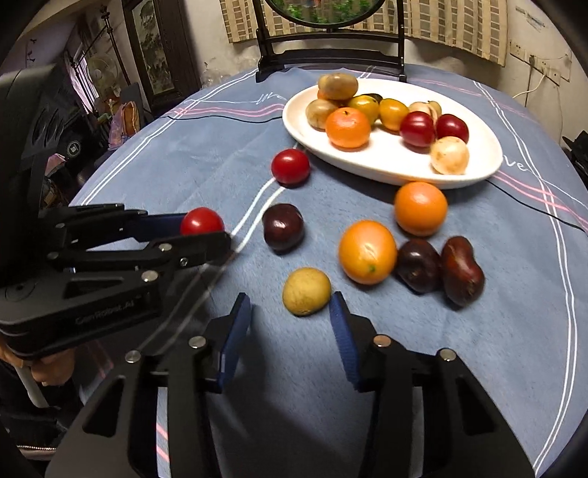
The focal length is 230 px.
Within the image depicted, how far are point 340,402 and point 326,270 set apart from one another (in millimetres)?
80

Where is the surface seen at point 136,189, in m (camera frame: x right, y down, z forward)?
(-0.205, -0.065, 0.240)

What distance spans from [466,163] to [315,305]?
0.567 ft

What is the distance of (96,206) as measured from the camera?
0.109m

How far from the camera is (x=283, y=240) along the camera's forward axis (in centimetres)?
14.1

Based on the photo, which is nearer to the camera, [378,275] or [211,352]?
[211,352]

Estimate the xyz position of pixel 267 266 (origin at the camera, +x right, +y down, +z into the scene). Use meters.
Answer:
(-0.018, 0.018, 0.149)

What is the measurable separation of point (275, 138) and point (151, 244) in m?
0.196

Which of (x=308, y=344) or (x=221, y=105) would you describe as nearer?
(x=308, y=344)

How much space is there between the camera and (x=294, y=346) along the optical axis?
0.377 feet

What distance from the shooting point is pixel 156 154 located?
0.947 ft

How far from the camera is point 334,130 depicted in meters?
0.195

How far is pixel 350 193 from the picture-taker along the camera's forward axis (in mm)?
175

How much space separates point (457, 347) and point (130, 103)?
210.2cm

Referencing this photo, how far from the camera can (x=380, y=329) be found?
0.111 meters

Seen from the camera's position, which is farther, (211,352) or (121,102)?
(121,102)

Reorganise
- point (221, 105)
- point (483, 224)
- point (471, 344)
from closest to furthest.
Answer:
point (471, 344), point (483, 224), point (221, 105)

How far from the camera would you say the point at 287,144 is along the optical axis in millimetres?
232

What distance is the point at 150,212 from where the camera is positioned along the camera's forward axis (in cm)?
20.2

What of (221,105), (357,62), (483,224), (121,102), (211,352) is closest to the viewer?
(211,352)

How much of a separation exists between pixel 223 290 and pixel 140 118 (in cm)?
202.3

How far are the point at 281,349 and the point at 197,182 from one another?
0.184 meters

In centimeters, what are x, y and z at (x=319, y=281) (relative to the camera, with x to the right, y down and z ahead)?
(1.3, 2.2, 11.6)
